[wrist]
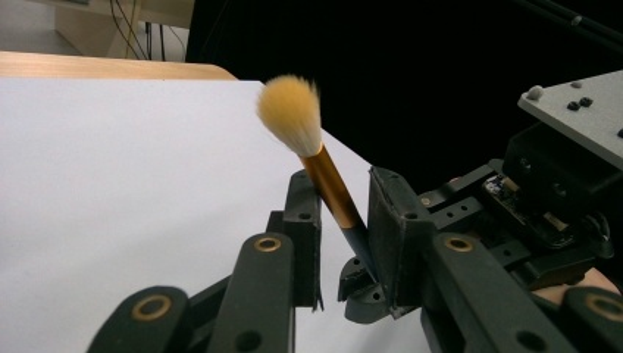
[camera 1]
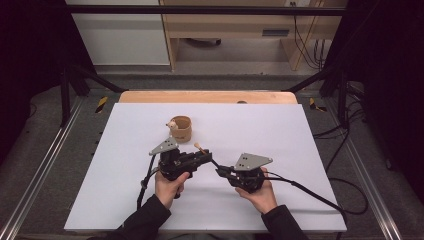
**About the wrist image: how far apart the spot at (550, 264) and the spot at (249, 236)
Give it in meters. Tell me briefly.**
Around 0.211 meters, point to point.

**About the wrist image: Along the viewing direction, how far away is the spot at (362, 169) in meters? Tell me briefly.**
It's 0.487 meters away.

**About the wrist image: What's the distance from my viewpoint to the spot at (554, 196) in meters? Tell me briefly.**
I'd estimate 0.146 meters.

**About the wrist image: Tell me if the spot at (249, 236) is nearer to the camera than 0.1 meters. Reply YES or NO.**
NO.

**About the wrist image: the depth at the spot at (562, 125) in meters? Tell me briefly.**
Somewhere near 0.133 meters.

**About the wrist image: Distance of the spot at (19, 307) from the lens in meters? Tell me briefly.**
Roughly 0.165 meters.

